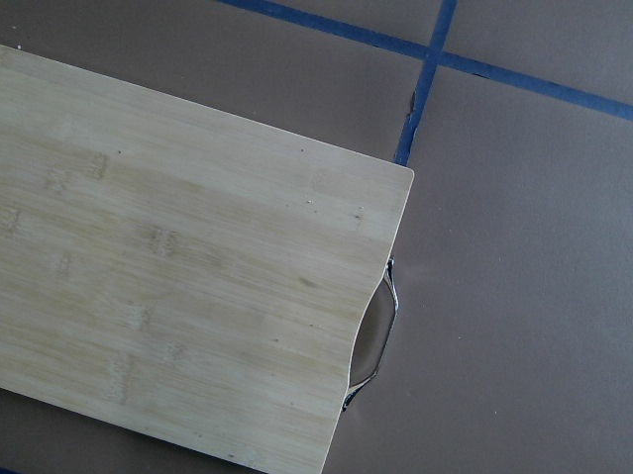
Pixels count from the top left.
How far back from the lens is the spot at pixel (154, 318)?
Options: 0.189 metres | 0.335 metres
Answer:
0.335 metres
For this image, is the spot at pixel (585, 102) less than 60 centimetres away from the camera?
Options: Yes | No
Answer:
Yes
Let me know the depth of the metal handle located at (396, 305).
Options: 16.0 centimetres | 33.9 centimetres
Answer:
33.9 centimetres
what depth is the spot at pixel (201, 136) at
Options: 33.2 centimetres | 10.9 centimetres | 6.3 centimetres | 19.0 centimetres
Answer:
33.2 centimetres
